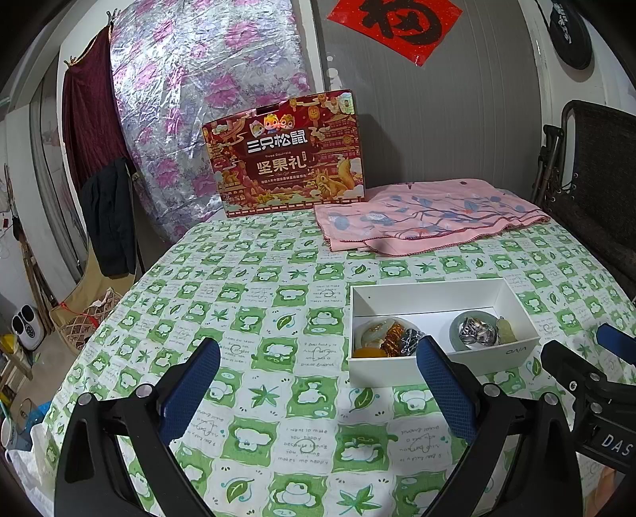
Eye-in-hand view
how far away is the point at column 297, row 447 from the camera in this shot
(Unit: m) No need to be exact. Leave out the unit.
0.16
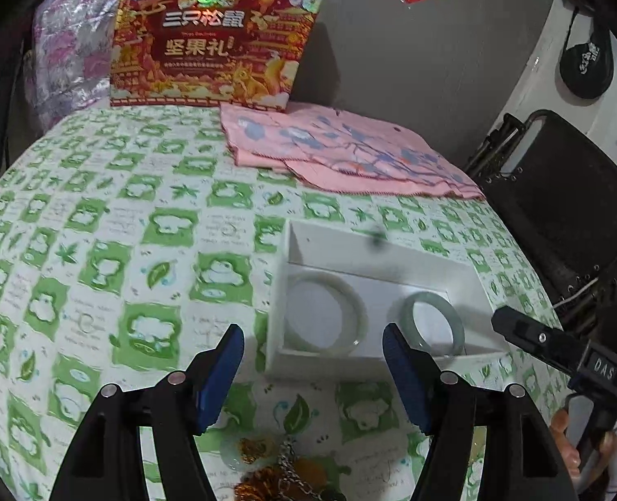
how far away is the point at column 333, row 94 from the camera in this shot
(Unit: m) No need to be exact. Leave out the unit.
0.59
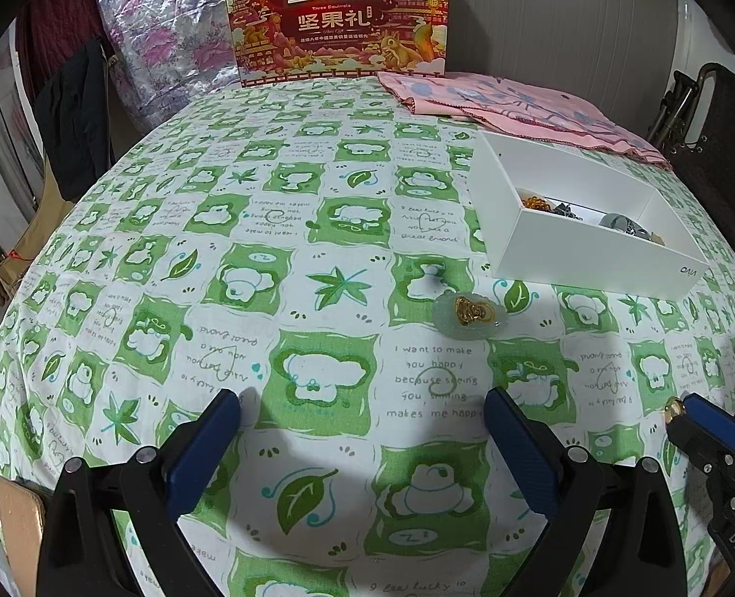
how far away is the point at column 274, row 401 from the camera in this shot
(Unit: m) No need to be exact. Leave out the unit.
0.11
